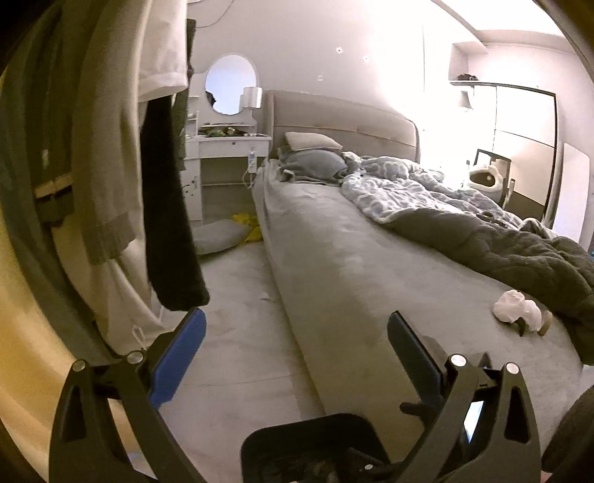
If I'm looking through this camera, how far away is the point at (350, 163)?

about 1.31 m

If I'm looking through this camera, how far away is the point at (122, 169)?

about 0.20 m

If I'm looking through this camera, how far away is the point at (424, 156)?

about 2.02 m

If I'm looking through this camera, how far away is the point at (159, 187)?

about 0.37 m

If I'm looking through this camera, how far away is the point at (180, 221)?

about 0.42 m

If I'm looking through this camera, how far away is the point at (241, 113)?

about 1.51 m

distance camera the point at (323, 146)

about 1.36 m

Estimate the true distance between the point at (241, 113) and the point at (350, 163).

about 0.93 m

